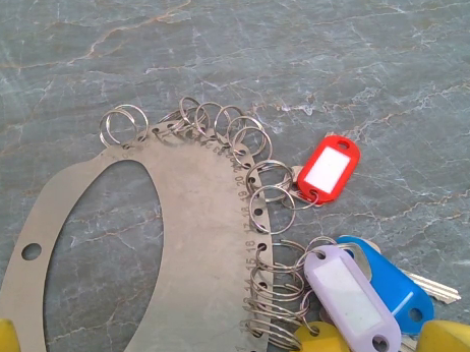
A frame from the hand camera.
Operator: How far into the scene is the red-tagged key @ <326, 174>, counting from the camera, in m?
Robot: 0.20 m
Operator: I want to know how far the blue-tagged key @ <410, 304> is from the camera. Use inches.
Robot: 6 in
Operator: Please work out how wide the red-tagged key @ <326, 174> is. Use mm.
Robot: 22 mm
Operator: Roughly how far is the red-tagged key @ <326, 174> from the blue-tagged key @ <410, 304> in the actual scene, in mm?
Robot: 73 mm
